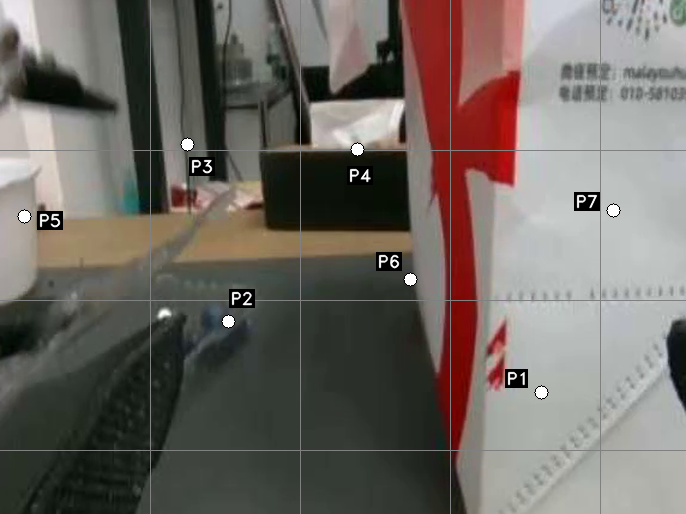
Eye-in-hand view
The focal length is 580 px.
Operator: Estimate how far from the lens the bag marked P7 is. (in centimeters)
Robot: 20.5 cm.
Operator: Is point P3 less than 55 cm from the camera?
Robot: No.
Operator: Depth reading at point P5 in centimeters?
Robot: 57.6 cm.
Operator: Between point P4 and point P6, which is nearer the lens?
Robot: Point P6.
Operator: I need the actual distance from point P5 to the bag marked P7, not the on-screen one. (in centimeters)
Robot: 55.0 cm.
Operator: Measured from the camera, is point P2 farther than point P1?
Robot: Yes.
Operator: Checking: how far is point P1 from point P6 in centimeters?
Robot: 35.3 cm.
